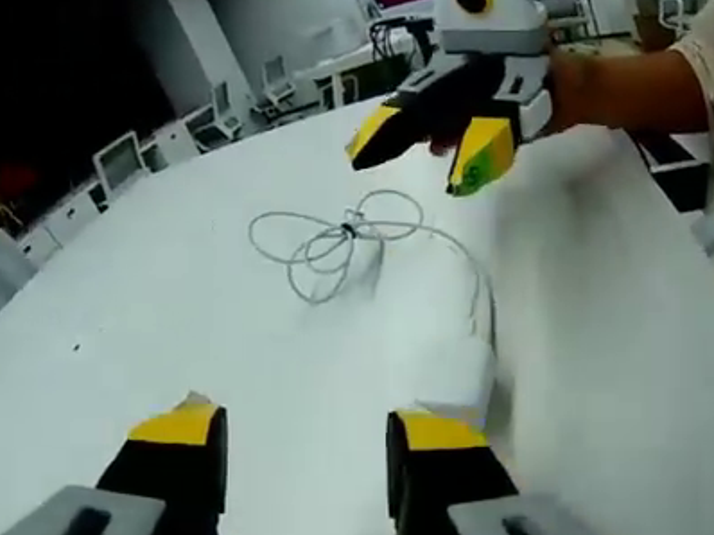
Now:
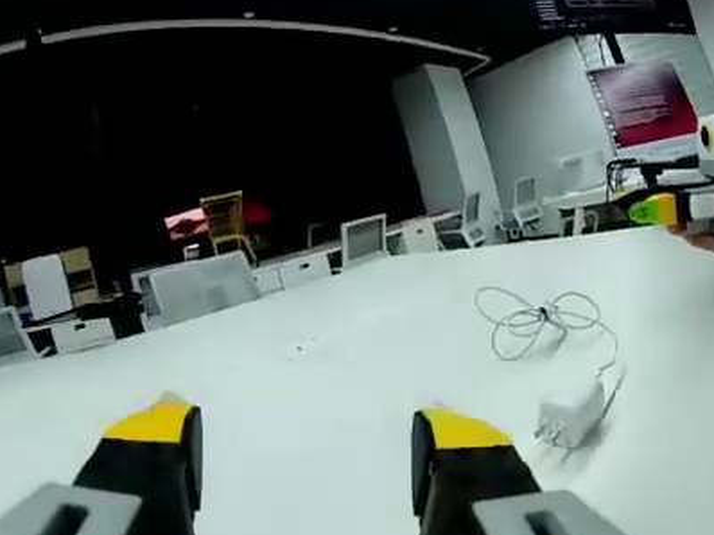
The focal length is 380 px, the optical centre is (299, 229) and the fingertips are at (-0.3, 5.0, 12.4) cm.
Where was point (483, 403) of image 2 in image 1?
[310, 368]
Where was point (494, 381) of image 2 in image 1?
[308, 335]
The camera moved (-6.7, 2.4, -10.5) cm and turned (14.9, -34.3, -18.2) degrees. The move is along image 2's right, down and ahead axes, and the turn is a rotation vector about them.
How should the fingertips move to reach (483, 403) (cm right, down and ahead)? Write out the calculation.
In image 1: (310, 368)
Lens distortion: too large to triangulate
Depth by eye ≈ 26.7 cm
Right of the camera ≈ 15.4 cm
Down from the camera ≈ 14.5 cm
Offset = (right, down, depth) - fingertips = (15.4, 14.5, 26.7) - (-0.3, 5.0, 12.4) = (15.7, 9.5, 14.3) cm
Would the fingertips close on that exact spot? no
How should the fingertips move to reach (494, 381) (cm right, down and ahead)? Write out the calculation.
In image 1: (308, 335)
Lens distortion: too large to triangulate
Depth by eye ≈ 29.5 cm
Right of the camera ≈ 17.9 cm
Down from the camera ≈ 13.9 cm
Offset = (right, down, depth) - fingertips = (17.9, 13.9, 29.5) - (-0.3, 5.0, 12.4) = (18.2, 8.9, 17.1) cm
Would the fingertips close on that exact spot? no
